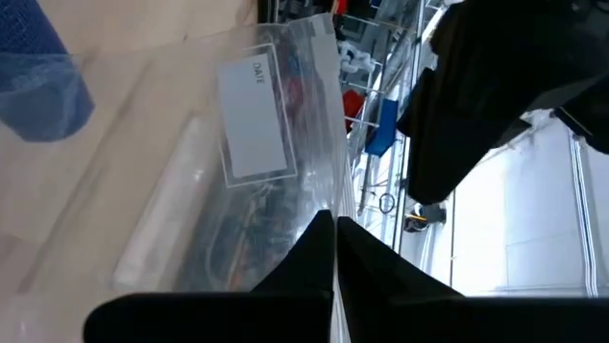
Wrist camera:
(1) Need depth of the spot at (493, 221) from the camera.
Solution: Approximately 307.4 cm.
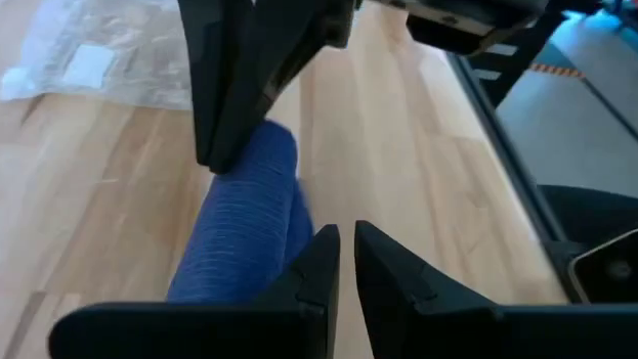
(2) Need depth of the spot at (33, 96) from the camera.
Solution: Approximately 19.3 cm.
